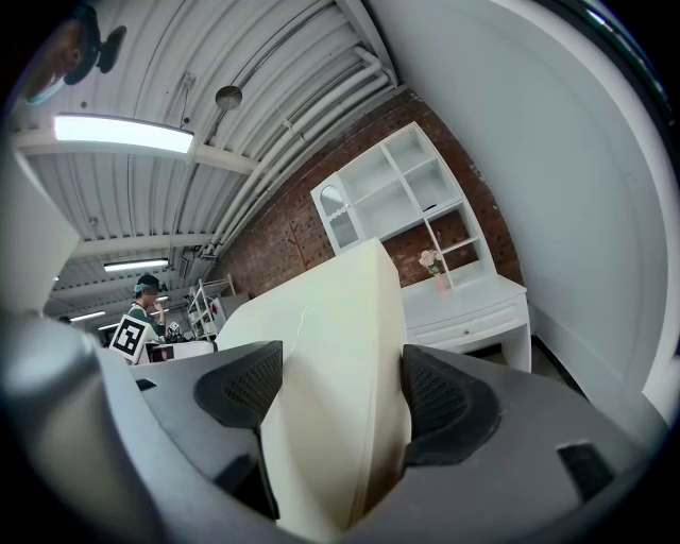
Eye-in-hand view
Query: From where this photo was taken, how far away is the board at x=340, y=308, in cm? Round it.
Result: about 10 centimetres
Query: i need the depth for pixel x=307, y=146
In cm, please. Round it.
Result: about 149 centimetres
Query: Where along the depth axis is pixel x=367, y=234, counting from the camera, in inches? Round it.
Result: about 47 inches
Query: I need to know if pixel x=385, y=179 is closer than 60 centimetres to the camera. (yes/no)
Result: no
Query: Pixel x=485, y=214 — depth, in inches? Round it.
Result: about 38 inches
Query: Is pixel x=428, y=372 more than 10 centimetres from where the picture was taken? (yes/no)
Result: no
